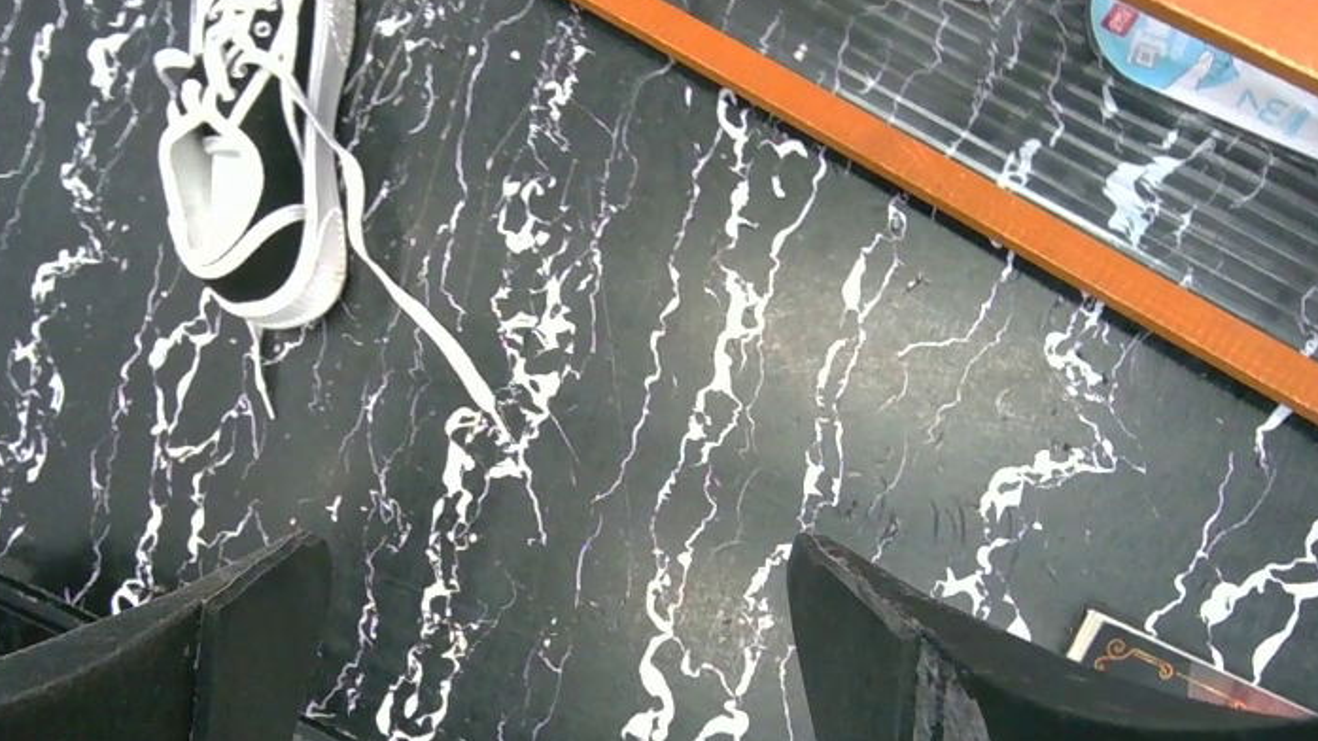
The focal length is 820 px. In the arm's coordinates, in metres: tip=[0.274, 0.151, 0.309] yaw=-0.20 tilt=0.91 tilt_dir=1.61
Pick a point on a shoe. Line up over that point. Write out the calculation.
Shoe: at (252, 157)
Going straight down, the gripper lands at: (738, 485)
Gap right in the image ≈ -0.235 m
Gap up in the image ≈ 0.169 m
Image right, in the arm's axes = (cos(yaw), sin(yaw)) = (cos(-0.20), sin(-0.20)) = (0.980, -0.199)
Image up, in the arm's axes = (-sin(yaw), cos(yaw)) = (0.199, 0.980)
Move = gap right × image right + gap up × image up = -0.235 × (0.980, -0.199) + 0.169 × (0.199, 0.980) = (-0.197, 0.212) m
New position = tip + move = (0.274, 0.151) + (-0.197, 0.212) = (0.077, 0.363) m
Length of the move = √((-0.197)² + 0.212²) = 0.289 m
Lined up to begin with (within 0.02 m)? 0.289 ≥ 0.02, so no
